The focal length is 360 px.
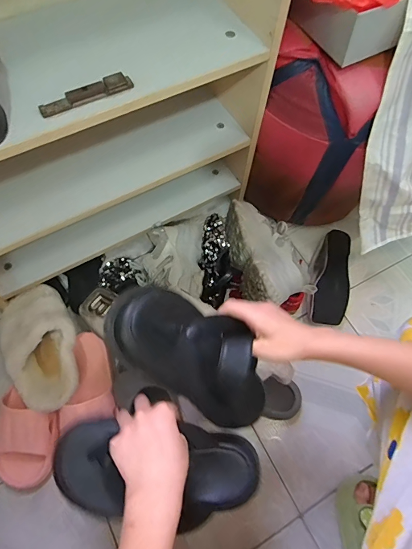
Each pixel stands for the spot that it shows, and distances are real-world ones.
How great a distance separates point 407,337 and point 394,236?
0.327 metres

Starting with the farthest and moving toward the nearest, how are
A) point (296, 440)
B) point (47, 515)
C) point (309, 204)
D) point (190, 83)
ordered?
point (309, 204), point (296, 440), point (47, 515), point (190, 83)

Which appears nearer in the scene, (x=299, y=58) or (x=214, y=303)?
(x=299, y=58)

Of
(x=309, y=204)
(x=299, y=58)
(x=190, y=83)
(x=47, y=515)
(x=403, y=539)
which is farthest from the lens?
(x=309, y=204)

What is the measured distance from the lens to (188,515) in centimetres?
43.9

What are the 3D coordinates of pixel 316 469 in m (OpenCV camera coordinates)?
(0.210, 0.370, 0.690)

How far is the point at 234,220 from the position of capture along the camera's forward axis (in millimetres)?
725

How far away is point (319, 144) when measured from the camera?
24.62 inches

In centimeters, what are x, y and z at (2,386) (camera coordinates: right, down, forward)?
(-41.3, 22.8, 73.4)

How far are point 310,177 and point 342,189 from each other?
0.196 metres

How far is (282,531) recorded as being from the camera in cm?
64.8

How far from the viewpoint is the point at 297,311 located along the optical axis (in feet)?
2.605

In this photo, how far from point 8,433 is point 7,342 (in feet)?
0.514

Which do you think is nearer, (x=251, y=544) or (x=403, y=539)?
(x=403, y=539)

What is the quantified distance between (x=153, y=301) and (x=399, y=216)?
0.540 meters

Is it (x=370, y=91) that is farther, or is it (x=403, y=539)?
(x=370, y=91)

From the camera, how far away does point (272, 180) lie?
30.90 inches

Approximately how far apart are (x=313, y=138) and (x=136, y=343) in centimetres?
46.3

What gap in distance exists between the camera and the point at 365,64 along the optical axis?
20.71 inches

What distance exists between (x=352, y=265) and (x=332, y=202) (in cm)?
16.2

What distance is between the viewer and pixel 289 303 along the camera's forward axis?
73.4 centimetres

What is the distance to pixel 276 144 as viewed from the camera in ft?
2.251

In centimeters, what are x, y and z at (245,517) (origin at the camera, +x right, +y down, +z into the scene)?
(7.1, 43.5, 65.4)
